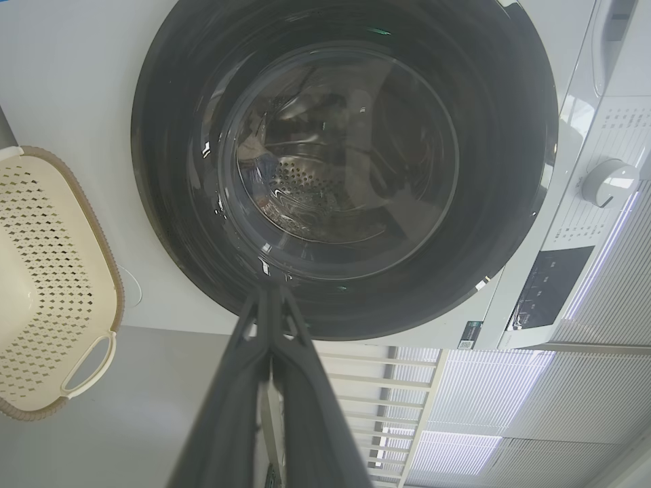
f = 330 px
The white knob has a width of fifty-six millimetres.
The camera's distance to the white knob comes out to three hundred eighty millimetres.
